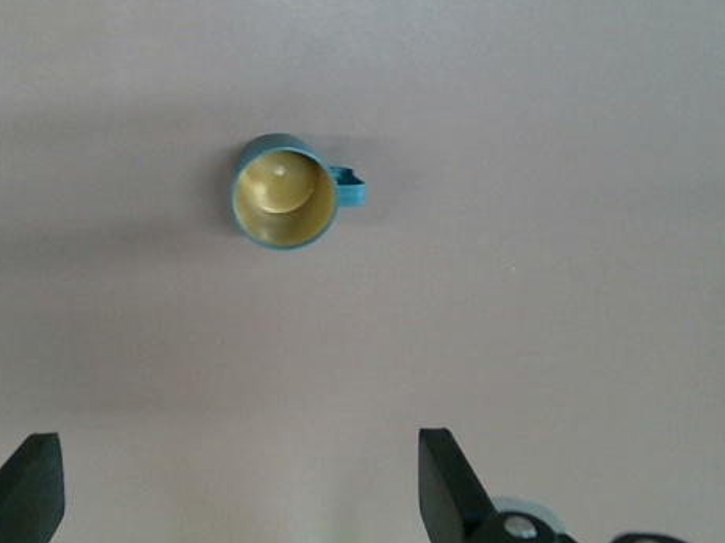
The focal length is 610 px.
Prompt: How far in the gripper's pointing direction does the cup near 288,196 lie beyond the fingertips?
Response: 398 mm

Prompt: how much do we shift the wrist sideways to center the fingers on the cup near 288,196
Response: right: 22 mm

